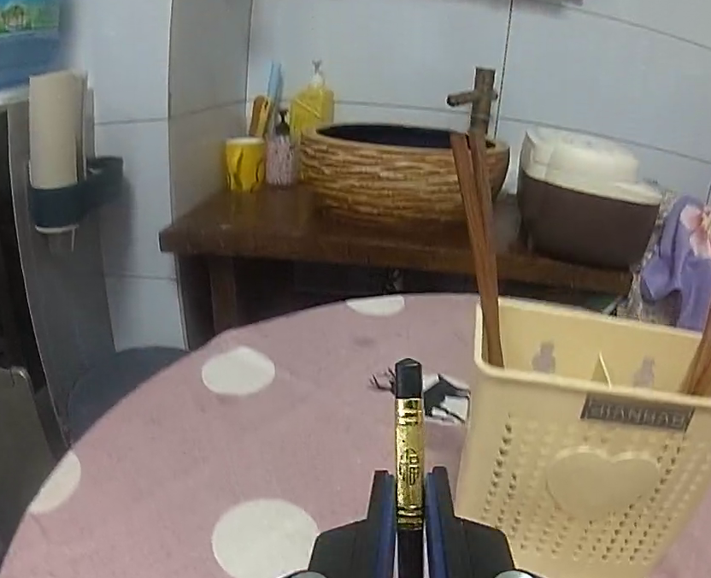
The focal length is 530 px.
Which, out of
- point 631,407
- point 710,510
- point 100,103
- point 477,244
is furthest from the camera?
point 100,103

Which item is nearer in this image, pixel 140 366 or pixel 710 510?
pixel 710 510

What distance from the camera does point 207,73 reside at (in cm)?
95.4

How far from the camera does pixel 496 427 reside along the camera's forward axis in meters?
0.22

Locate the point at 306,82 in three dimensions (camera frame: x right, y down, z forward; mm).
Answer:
(-124, -491, 1175)

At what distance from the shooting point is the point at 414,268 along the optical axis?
0.83 m

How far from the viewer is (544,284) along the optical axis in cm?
82.1

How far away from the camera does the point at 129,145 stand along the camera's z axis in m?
0.86

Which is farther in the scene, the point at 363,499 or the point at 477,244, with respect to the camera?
the point at 363,499

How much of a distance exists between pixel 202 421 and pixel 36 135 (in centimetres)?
53.3

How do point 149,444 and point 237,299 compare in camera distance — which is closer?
point 149,444

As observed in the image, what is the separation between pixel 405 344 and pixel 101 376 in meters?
0.65

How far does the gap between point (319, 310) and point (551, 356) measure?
0.35m

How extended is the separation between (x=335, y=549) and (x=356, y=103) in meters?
1.20

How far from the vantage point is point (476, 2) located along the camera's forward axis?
3.461ft

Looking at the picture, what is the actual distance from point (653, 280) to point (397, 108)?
696mm

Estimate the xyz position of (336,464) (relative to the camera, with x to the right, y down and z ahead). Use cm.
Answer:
(-1.6, 12.8, 36.9)

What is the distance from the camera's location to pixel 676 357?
0.25 meters

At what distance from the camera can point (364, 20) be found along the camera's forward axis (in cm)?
110.3

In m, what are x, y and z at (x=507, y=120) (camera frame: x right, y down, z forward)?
(0.346, -0.405, 1.156)

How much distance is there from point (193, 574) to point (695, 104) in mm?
1383

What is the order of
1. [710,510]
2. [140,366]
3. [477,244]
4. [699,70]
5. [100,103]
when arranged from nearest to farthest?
1. [477,244]
2. [710,510]
3. [100,103]
4. [140,366]
5. [699,70]

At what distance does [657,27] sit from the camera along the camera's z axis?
99.9 centimetres
